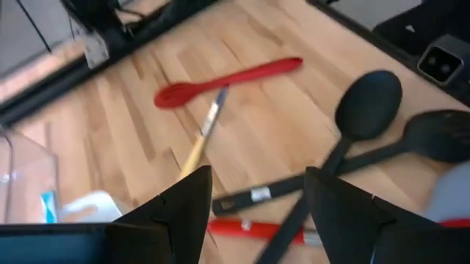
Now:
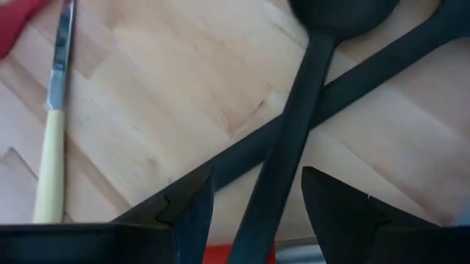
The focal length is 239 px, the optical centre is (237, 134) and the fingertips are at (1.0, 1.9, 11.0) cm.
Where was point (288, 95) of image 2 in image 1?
[325, 160]
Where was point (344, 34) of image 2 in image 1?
[358, 137]
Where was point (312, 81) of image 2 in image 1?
[337, 154]
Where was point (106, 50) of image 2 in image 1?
[236, 115]
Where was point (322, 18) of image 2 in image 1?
[348, 127]
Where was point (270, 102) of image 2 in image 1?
[316, 161]
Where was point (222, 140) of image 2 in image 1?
[286, 171]
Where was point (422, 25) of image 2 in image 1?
[394, 142]
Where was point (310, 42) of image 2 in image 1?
[341, 137]
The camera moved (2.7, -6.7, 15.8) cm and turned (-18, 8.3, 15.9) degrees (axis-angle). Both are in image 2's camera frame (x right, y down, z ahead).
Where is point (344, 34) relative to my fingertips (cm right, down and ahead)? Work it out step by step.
Same point in image 1: (358, 137)
Lens distortion: small
Corrected for the turn = (358, 137) rotated by (18, -8.3, -15.9) degrees = (310, 33)
Parallax in x = 310 - 344 = -34 px
Pixels from centre = 310 - 237 = 73 px
Depth = (focal length · move right - pixels from centre · move ahead) / parallax = (239 · 2.7 - 73 · 15.8) / (-34) = (645.3 - 1153.4) / (-34) = -508.1 / (-34) = 14.9 cm
Right of the camera = (x - centre x) · depth / focal length = (344 - 237) · 14.9 / 239 = 6.7 cm
Down from the camera = (y - centre y) · depth / focal length = (34 - 134) · 14.9 / 239 = -6.2 cm
Offset = (right, down, depth) - fingertips = (6.7, -6.2, 14.9) - (1.0, 1.9, 11.0) = (5.7, -8.1, 3.9) cm
If I closed now, would that point be between the fingertips? no
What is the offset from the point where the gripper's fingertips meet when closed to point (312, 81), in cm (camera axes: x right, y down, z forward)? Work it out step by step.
Same point in image 1: (337, 154)
Lens distortion: small
Corrected for the turn = (337, 154) rotated by (18, -8.3, -15.9) degrees = (293, 56)
Parallax in y = 56 - 81 = -25 px
Pixels from centre = 56 - 134 = -78 px
Depth = (focal length · move down - pixels from centre · move ahead) / parallax = (239 · (-6.7) - (-78) · 15.8) / (-25) = (-1601.3 - (-1232.4)) / (-25) = -368.9 / (-25) = 14.8 cm
Right of the camera = (x - centre x) · depth / focal length = (312 - 237) · 14.8 / 239 = 4.6 cm
Down from the camera = (y - centre y) · depth / focal length = (81 - 134) · 14.8 / 239 = -3.3 cm
Offset = (right, down, depth) - fingertips = (4.6, -3.3, 14.8) - (1.0, 1.9, 11.0) = (3.6, -5.2, 3.8) cm
If I closed now, would that point be between the fingertips? no
